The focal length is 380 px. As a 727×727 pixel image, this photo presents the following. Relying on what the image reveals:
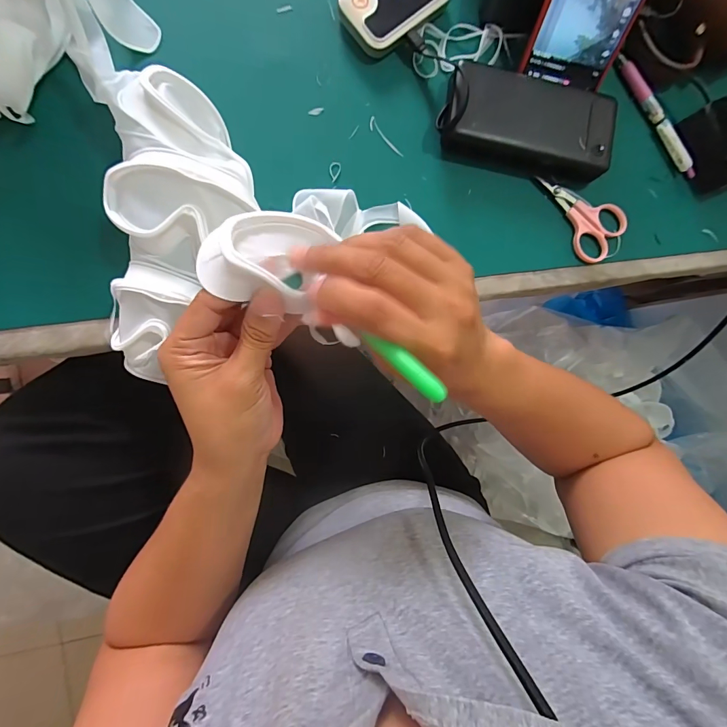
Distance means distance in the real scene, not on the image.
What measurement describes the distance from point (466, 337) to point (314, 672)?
197mm

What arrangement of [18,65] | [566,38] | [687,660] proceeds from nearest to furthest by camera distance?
1. [687,660]
2. [18,65]
3. [566,38]

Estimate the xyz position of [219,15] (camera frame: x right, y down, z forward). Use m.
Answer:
(-0.124, -0.299, 0.330)

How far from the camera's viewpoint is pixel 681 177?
1.253 feet

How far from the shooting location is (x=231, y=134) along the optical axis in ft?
1.035

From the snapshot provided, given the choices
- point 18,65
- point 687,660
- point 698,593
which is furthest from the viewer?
point 18,65

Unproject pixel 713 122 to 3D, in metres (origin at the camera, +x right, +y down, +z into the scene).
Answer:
(0.324, -0.223, 0.355)

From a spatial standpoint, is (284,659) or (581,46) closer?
(284,659)

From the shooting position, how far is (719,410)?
0.699 m

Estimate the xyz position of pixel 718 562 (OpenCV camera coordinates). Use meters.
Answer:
(0.191, 0.107, 0.206)

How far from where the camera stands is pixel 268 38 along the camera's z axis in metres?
0.333

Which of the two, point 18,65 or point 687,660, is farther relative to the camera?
point 18,65

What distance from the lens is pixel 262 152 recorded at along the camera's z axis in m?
0.325

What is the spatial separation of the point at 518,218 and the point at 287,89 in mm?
237

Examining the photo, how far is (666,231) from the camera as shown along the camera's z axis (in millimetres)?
385

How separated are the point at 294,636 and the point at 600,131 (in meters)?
0.465

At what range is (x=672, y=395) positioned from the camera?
2.463 ft

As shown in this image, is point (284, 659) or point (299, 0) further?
point (299, 0)

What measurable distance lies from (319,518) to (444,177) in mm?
365

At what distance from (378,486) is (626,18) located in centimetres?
49.5

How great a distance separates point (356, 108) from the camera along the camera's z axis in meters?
0.342

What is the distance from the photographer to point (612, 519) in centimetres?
28.4

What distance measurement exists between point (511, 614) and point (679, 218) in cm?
40.8
